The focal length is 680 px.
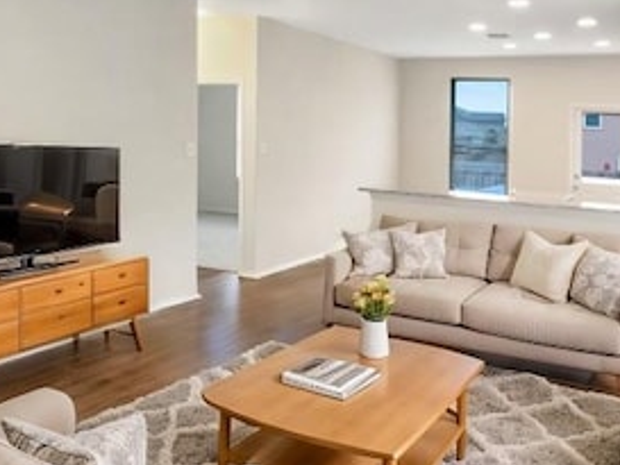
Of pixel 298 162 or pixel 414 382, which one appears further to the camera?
pixel 298 162

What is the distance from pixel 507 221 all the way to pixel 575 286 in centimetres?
101

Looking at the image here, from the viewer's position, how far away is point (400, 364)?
10.3 ft

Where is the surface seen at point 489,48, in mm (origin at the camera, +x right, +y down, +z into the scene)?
(2337, -2394, 8642)

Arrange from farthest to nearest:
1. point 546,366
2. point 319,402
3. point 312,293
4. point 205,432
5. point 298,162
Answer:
point 298,162
point 312,293
point 546,366
point 205,432
point 319,402

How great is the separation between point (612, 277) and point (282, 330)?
92.1 inches

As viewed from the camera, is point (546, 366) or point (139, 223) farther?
point (139, 223)

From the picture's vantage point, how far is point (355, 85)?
344 inches

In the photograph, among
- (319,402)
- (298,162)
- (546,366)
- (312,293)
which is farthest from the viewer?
(298,162)

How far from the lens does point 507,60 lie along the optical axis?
9.48 m

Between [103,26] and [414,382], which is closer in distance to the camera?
[414,382]

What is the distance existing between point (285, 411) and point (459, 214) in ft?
10.2

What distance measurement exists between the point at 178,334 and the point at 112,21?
2347mm

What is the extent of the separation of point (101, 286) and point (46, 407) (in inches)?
88.3

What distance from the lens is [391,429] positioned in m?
2.47

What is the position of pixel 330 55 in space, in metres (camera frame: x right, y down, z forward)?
(0.26, -2.14, 8.08)

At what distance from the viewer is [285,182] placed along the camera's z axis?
7310 millimetres

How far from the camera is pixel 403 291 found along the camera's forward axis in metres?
4.47

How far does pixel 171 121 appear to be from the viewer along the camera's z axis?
5.59 metres

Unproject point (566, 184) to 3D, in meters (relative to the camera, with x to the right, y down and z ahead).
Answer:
(3.62, -0.68, 9.37)

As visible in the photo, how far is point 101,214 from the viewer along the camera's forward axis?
469cm

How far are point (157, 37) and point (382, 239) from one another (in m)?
2.42

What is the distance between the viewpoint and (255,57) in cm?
667
